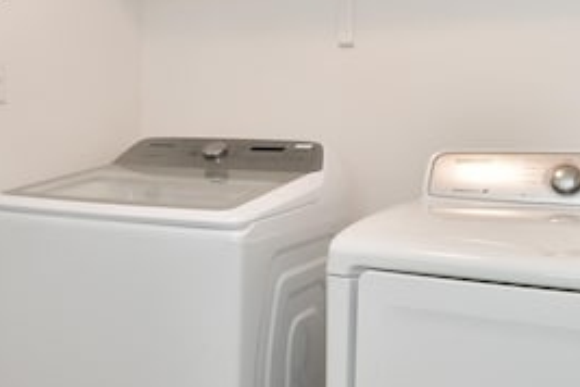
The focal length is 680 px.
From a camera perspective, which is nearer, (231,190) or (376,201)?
(231,190)

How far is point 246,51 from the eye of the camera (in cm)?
239

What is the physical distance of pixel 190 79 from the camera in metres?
2.48

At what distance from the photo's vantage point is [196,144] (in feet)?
6.86

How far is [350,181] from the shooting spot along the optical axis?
2076 millimetres

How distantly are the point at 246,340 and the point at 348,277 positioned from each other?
29cm

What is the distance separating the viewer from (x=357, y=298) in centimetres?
128

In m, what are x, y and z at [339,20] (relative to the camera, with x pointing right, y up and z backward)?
(0.16, 0.56, -2.24)

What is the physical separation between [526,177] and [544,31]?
21.4 inches

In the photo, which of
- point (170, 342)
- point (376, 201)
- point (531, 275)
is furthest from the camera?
point (376, 201)

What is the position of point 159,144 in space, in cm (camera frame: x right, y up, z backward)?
(-42, 16, -216)

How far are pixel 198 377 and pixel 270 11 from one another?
4.49 ft

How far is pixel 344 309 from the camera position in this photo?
1.29 metres

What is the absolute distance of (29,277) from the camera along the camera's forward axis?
5.17 feet

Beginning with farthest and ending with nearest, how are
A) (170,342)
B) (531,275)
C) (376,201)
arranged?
(376,201) > (170,342) > (531,275)

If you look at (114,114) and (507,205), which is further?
(114,114)

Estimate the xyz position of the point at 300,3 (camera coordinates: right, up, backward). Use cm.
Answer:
(3, 64, -230)

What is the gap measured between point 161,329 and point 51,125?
0.95 m

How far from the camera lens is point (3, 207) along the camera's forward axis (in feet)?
5.31

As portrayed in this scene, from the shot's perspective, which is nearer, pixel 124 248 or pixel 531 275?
pixel 531 275

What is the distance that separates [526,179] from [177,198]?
2.77 feet

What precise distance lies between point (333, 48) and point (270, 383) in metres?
1.17

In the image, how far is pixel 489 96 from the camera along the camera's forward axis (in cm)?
208
